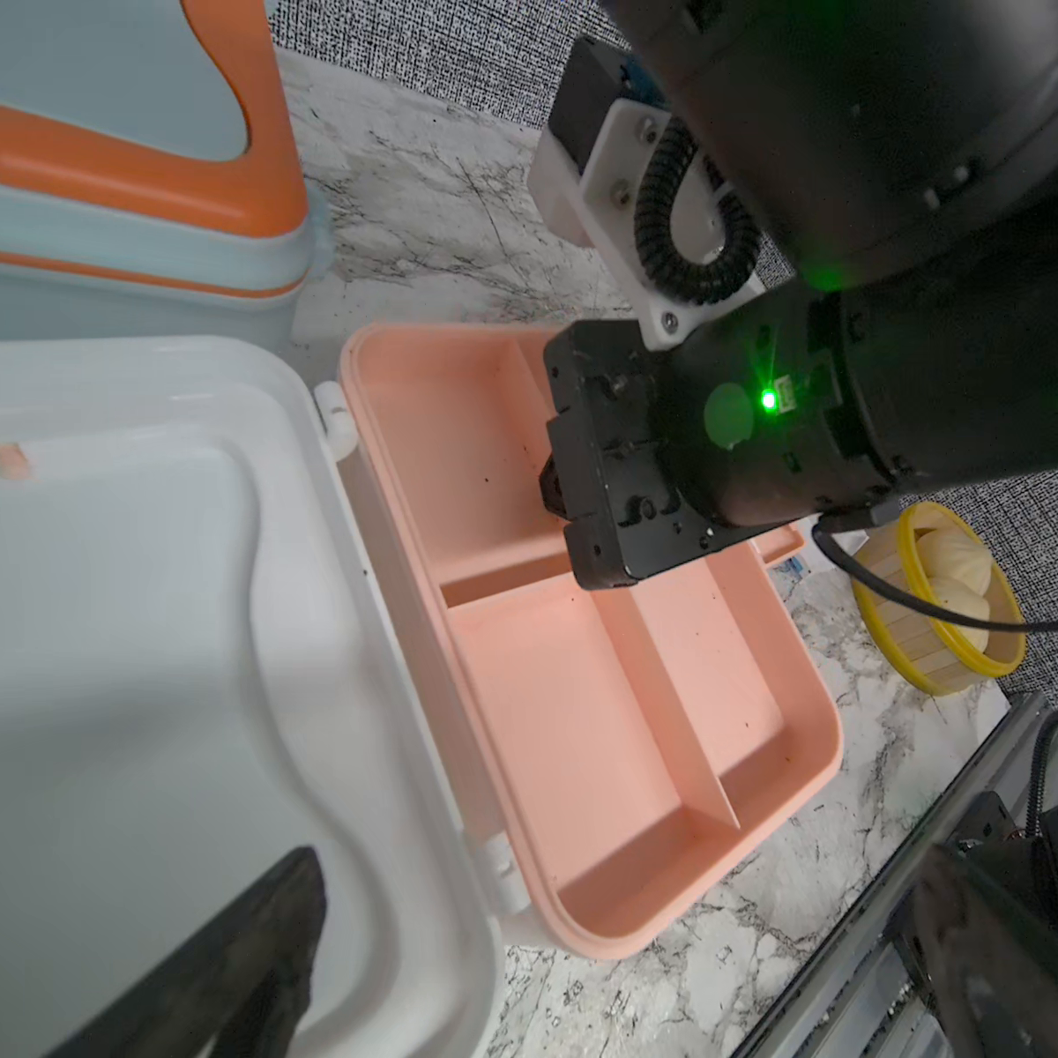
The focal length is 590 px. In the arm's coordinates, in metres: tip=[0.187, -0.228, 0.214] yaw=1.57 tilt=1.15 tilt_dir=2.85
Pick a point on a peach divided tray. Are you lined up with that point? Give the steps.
Peach divided tray: at (632, 714)
Going straight down, the gripper lands at: (423, 909)
Gap right in the image ≈ 0.091 m
Gap up in the image ≈ 0.073 m
Image right, in the arm's axes = (cos(yaw), sin(yaw)) = (cos(1.57), sin(1.57)) = (0.001, 1.000)
Image up, in the arm's axes = (-sin(yaw), cos(yaw)) = (-1.000, 0.001)
Move = gap right · image right + gap up · image up = 0.091 · (0.001, 1.000) + 0.073 · (-1.000, 0.001) = (-0.073, 0.091) m
New position = tip + move = (0.187, -0.228) + (-0.073, 0.091) = (0.114, -0.137) m
Length of the move = √((-0.073)² + 0.091²) = 0.117 m
Lined up (within 0.02 m)? 0.117 ≥ 0.02, so no
